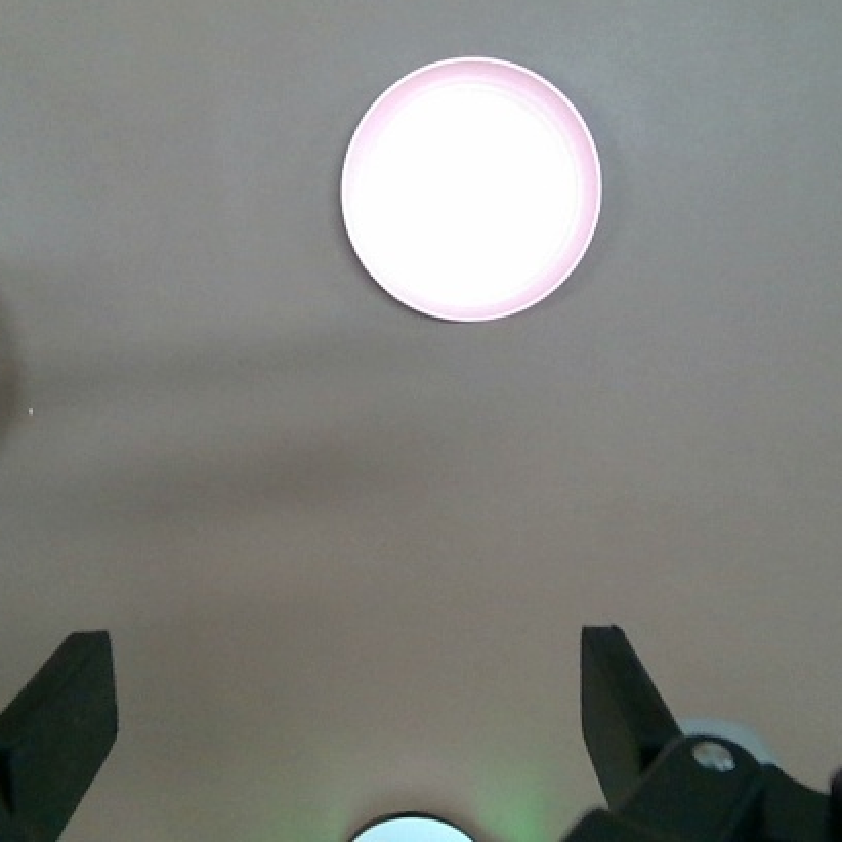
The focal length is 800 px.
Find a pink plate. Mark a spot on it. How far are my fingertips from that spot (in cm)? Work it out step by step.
Where the fingertips would meet: pixel (348, 642), depth ≈ 16.4 cm
Pink plate: pixel (470, 181), depth ≈ 60.4 cm
Forward = object depth - fingertip depth = 60.4 - 16.4 = 44.0 cm
Right of the fingertips ≈ 6.3 cm
Down from the fingertips ≈ -19.1 cm
Distance = √(forward² + right² + down²) = √(44.0² + 6.3² + (-19.1)²) = 48.4 cm
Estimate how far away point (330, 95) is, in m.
0.602
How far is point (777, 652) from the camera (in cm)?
66.7
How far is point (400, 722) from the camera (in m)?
0.686
